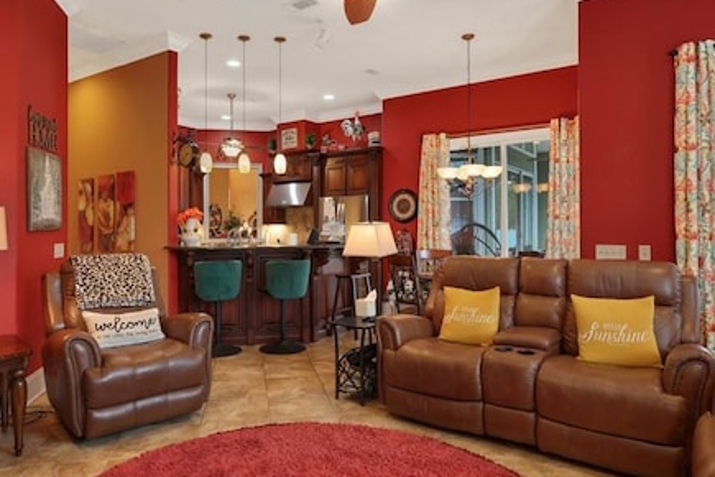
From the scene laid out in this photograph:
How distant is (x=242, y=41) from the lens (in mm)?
5401

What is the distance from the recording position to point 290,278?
5.22 metres

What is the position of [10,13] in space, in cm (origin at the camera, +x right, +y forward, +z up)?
(-244, 341, 157)

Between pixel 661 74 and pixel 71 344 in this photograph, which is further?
pixel 661 74

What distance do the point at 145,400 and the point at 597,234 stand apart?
3644 millimetres

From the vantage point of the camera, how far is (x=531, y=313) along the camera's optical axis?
11.7ft

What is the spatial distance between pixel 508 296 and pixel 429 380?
91 cm

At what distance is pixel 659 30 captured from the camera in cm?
400

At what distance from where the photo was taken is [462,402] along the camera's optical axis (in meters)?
3.16

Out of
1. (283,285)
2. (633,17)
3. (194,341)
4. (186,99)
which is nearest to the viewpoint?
(194,341)

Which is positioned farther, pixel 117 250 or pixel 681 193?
pixel 117 250

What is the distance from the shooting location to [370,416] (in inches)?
137

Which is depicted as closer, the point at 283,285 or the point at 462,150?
the point at 283,285

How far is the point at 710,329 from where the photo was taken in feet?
12.3

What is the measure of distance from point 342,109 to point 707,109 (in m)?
5.47

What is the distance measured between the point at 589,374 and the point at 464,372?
2.25 ft

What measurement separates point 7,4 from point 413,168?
4997mm

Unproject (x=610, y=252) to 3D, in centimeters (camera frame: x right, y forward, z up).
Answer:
(202, 420, -12)

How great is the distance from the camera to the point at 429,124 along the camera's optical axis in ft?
23.1

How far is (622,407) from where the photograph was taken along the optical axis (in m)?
2.68

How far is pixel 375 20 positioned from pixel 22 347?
4032 mm

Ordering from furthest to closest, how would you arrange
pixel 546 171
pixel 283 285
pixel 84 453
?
pixel 546 171
pixel 283 285
pixel 84 453

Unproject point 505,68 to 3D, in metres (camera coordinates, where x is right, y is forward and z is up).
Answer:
(1.79, 6.36, 2.07)
